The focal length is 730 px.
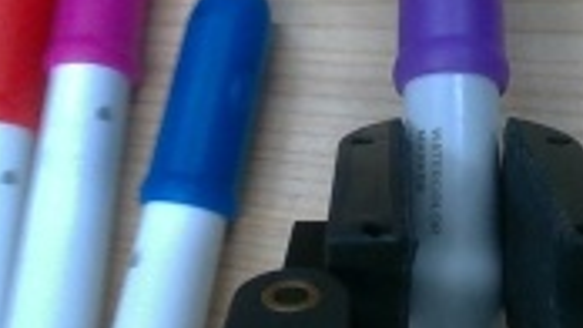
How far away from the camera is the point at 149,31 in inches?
6.31

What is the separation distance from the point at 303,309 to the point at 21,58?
101 mm

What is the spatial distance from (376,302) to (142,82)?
0.094m

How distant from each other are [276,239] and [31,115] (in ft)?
0.176

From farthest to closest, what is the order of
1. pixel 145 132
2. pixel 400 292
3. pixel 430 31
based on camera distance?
pixel 145 132
pixel 430 31
pixel 400 292

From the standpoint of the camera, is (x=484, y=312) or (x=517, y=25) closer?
(x=484, y=312)

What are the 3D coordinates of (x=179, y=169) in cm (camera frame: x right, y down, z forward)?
(-1.9, 0.1, 12.9)

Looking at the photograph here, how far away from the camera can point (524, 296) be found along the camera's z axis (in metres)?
0.082

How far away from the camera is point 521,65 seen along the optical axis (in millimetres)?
134

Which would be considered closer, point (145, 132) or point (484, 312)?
point (484, 312)

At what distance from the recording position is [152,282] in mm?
126

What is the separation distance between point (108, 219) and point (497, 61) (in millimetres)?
78

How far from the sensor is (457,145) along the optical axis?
0.310ft

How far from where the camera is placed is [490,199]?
94 millimetres

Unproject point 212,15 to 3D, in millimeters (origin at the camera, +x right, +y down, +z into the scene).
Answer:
(-14, -28, 139)

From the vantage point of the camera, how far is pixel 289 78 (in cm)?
14.7

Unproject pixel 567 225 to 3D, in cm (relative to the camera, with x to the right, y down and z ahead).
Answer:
(2.8, 0.6, 7.2)

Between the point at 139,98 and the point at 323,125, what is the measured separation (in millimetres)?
40

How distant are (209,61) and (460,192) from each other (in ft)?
0.198

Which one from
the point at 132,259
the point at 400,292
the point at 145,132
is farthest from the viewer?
the point at 145,132

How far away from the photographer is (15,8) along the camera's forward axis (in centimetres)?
15.4

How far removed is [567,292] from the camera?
0.232 ft
